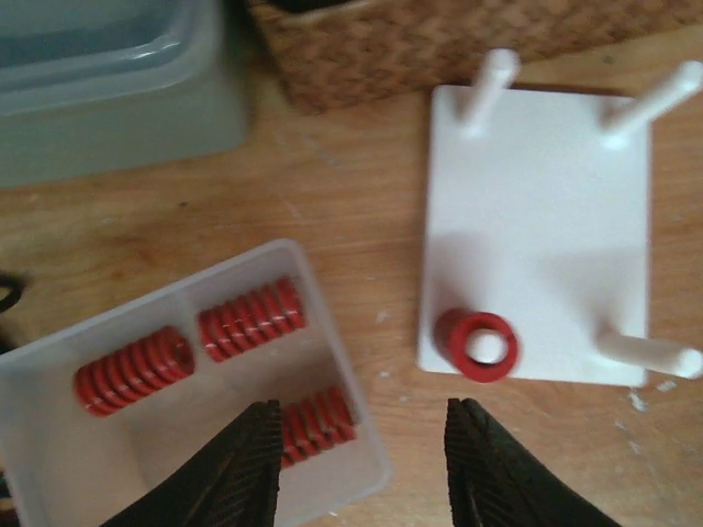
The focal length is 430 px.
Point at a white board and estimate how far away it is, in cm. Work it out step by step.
Pixel: (538, 220)
Opposite edges: (559, 380), (570, 93)
Size in the image = sqrt((570 - 559)^2 + (380 - 93)^2) = 287 px
Real size: about 15.9 cm
Depth = focal length * real size / size in the image = 430 * 15.9 / 287 = 23.8 cm
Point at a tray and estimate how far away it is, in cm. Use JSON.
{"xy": [154, 450], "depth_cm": 24.0}
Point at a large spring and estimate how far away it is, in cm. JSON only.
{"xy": [478, 345], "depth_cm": 17.1}
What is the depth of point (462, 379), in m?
0.241
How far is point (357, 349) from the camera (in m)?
0.244
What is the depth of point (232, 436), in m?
0.073
